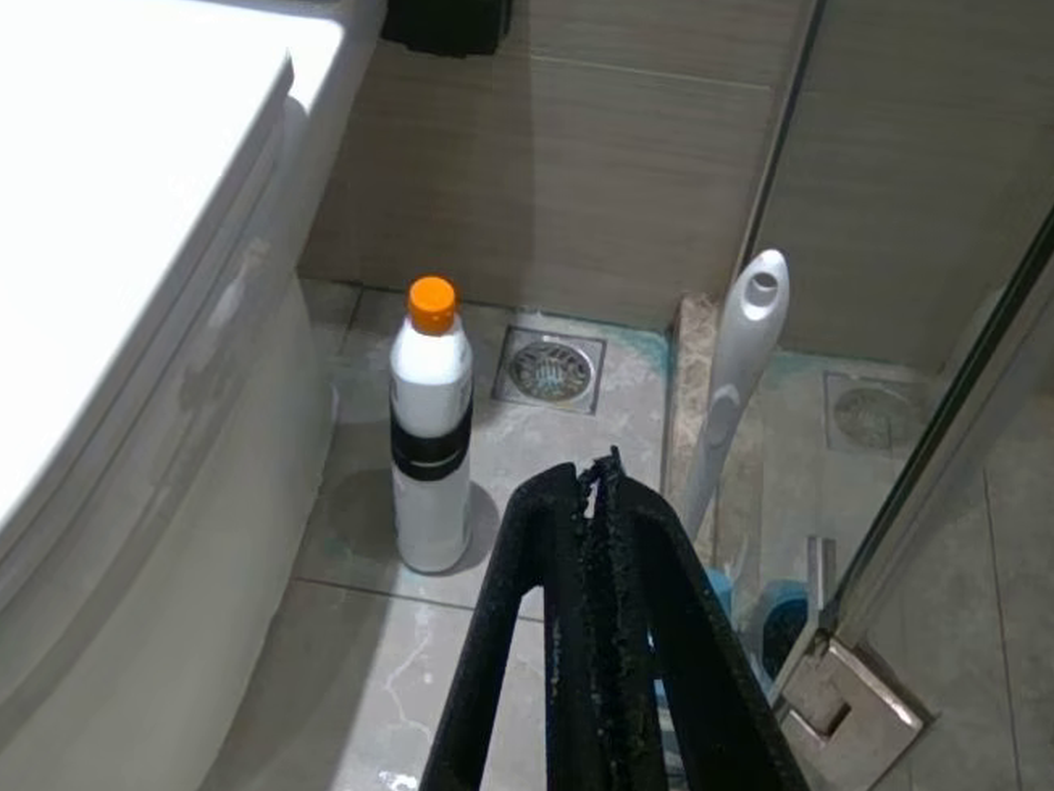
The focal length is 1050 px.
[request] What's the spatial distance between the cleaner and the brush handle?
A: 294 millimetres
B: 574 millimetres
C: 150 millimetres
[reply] A
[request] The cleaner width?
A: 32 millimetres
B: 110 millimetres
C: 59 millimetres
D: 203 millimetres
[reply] C
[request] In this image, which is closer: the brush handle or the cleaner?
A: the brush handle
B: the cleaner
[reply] A
